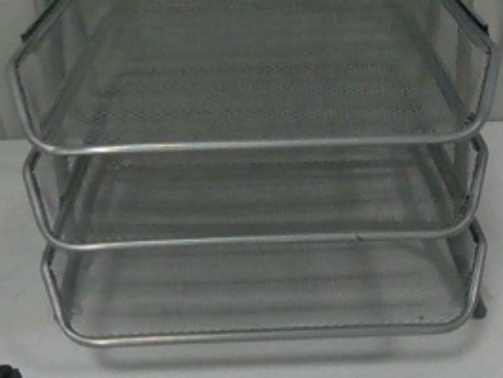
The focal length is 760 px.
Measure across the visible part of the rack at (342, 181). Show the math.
Actual size ≈ 24.5 cm
Opposite edges: (21, 112), (491, 100)
Size in pixels = √((491 − 21)² + (112 − 100)²) = 470 px
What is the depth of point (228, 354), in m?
0.492
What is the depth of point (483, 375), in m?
0.469
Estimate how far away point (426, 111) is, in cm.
46.9
